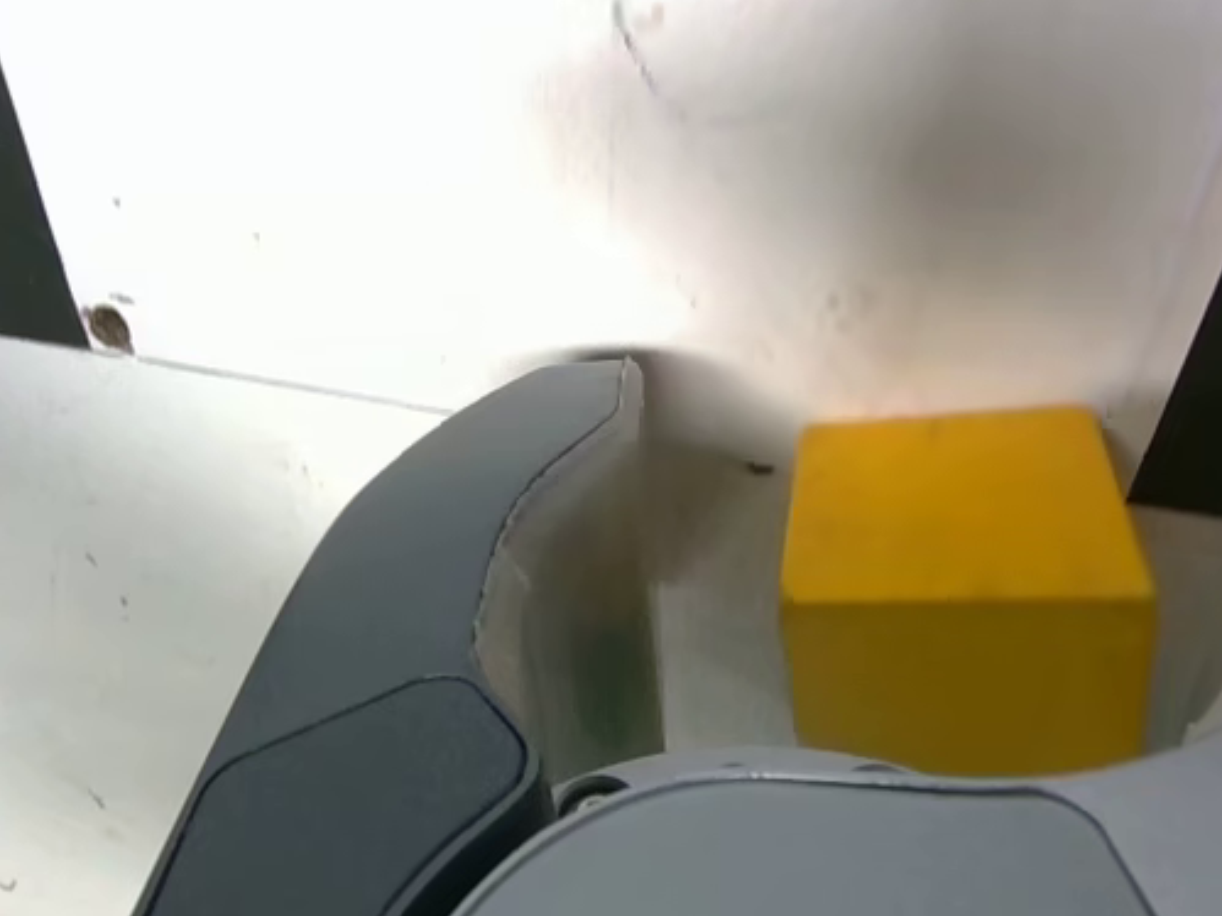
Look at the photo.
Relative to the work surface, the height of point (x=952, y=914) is 9.0 centimeters.
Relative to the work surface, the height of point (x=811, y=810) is 8.4 centimeters.
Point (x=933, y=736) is 4.1 centimeters above the work surface.
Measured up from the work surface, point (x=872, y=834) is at 8.6 centimeters.
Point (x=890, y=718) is 4.0 centimeters above the work surface.
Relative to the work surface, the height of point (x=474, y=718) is 7.8 centimeters.
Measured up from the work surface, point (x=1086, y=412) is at 0.0 centimeters.
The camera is 12.4 centimeters above the work surface.
